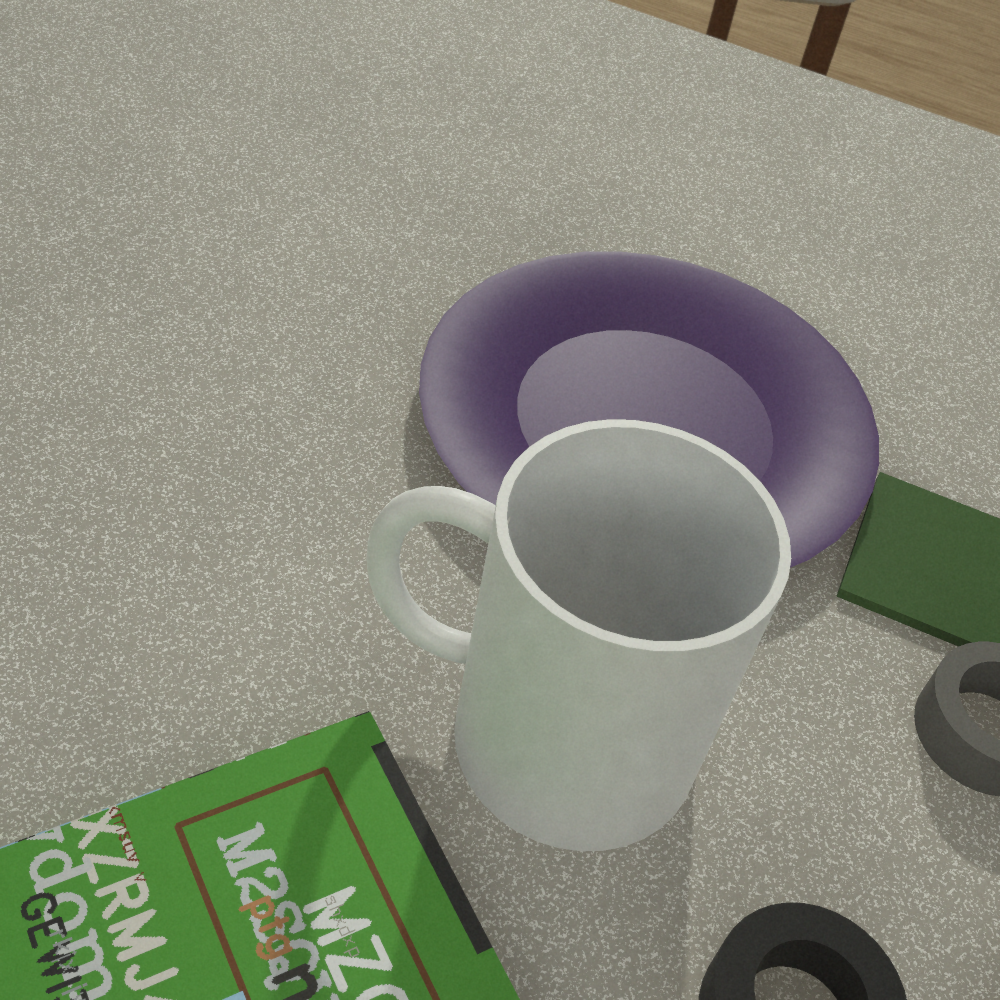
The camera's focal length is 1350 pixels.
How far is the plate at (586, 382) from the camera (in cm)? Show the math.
Actual size ≈ 17.9 cm
Opposite edges: (426, 349), (878, 444)
Size in pixels = sqrt((878 - 426)^2 + (444 - 349)^2) = 462 px
Distance = focal length * actual size / size in pixels = 1350 * 17.9 / 462 = 52.3 cm
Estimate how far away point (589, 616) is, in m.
0.45
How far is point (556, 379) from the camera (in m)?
0.54
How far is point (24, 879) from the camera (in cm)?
36.9
